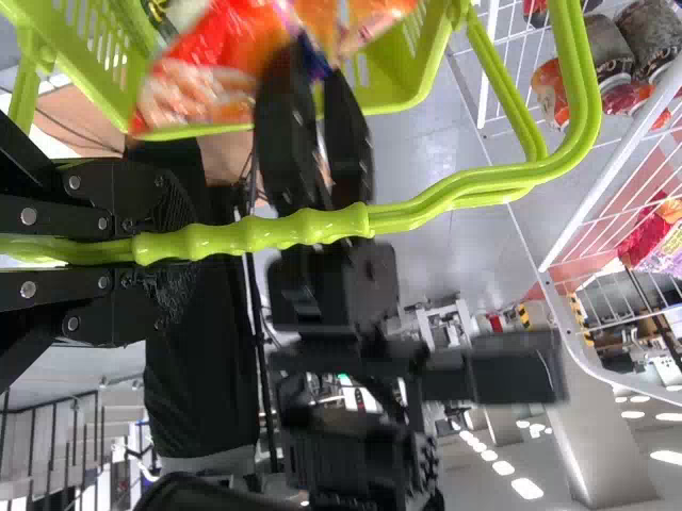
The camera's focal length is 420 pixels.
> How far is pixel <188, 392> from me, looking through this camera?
It's about 110.2 centimetres away.
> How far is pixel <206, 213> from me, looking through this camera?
It's about 132.4 centimetres away.
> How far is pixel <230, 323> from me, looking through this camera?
It's about 125.3 centimetres away.
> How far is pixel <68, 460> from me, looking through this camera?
It's about 565.0 centimetres away.
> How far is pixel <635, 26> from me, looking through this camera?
It's about 52.1 centimetres away.
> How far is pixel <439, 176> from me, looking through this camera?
It's about 216.8 centimetres away.
